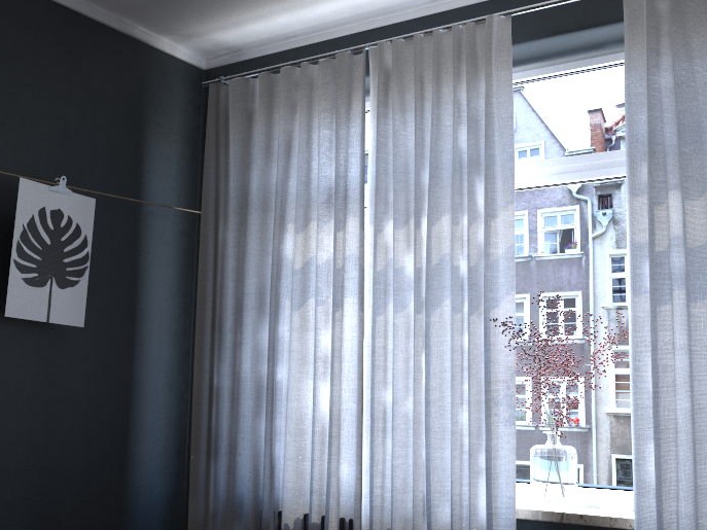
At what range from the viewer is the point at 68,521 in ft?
12.7

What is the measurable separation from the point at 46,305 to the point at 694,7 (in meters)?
2.74

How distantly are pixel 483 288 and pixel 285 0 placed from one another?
1595 mm

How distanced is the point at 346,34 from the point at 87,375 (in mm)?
1979

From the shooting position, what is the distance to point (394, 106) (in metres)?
3.87

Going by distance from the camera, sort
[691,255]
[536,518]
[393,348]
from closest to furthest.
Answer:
[691,255]
[536,518]
[393,348]

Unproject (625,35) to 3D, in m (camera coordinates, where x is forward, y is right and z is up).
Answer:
(3.43, 1.01, 0.85)

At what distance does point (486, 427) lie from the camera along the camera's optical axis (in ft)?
11.3

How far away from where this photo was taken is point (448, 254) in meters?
3.70

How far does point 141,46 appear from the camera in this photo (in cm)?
443

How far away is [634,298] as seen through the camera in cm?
326

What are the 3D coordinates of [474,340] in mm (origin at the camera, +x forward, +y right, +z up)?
(3524, 465, -288)

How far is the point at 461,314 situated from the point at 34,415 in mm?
1815

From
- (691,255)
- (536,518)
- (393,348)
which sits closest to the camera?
(691,255)

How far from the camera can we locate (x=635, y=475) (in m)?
3.19

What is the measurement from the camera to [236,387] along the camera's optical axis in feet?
13.8

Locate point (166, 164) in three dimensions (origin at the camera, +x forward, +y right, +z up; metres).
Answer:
(4.52, -0.94, 0.50)

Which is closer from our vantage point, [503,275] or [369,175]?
[503,275]

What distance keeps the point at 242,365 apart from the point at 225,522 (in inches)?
27.8

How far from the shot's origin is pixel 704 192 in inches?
125

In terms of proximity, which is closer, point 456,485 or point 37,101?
point 456,485

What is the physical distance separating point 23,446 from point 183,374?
99 centimetres

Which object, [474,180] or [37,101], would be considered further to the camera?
[37,101]
